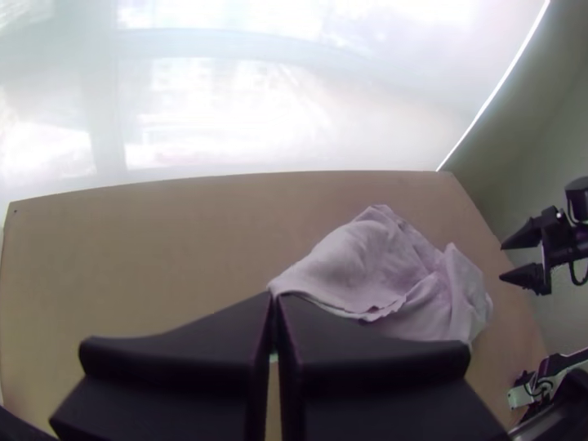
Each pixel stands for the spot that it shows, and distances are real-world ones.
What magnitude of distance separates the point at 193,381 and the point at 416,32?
0.84 meters

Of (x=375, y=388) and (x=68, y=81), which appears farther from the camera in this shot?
(x=68, y=81)

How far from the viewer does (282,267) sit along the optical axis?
1.455 feet

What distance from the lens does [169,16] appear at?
1.286 ft

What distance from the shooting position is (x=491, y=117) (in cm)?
98.9

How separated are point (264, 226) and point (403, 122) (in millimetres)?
675

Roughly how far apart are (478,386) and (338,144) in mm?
771

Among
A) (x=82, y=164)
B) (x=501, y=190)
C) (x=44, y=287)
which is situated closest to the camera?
(x=44, y=287)

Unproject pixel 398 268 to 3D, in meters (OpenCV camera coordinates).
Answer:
(0.188, 0.084, 0.475)

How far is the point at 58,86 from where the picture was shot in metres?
0.38

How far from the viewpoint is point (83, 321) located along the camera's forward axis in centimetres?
28.6

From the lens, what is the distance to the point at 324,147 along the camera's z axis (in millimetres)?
858

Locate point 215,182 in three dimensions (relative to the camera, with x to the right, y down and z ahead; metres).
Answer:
(-0.145, -0.071, 0.504)

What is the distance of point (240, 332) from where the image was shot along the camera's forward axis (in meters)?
0.06

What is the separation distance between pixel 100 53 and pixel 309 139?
1.976 ft

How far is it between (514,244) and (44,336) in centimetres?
78.1

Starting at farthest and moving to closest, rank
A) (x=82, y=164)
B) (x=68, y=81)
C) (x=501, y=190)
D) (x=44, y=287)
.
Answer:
(x=501, y=190), (x=82, y=164), (x=68, y=81), (x=44, y=287)

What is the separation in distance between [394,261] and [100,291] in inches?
18.85

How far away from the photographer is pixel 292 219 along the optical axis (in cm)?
50.8

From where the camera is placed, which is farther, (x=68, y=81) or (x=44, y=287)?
(x=68, y=81)

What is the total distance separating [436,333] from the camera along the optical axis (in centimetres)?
39.8

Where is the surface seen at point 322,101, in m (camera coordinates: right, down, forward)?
(0.079, -0.317, 0.704)
